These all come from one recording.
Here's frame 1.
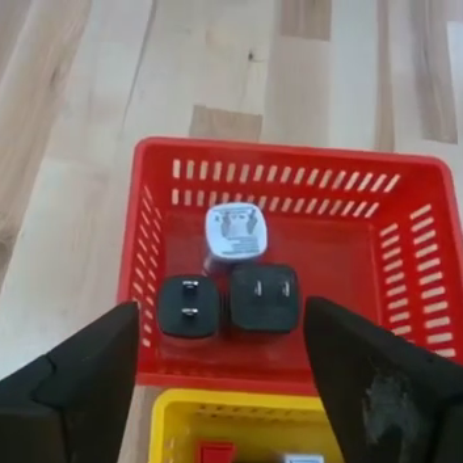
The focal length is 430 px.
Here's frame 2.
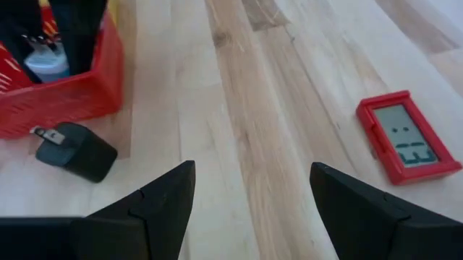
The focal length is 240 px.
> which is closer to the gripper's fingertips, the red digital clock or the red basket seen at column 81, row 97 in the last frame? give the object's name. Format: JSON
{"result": "red digital clock"}
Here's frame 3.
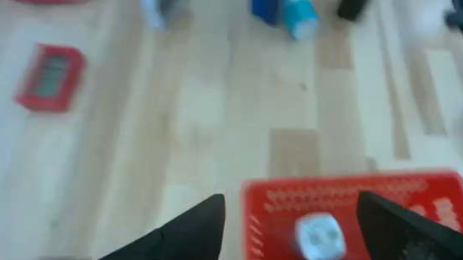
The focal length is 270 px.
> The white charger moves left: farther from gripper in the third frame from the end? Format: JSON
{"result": false}
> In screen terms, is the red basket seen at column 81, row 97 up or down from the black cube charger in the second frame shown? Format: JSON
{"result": "up"}
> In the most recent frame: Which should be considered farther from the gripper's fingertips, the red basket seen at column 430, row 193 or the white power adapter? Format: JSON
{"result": "red basket"}
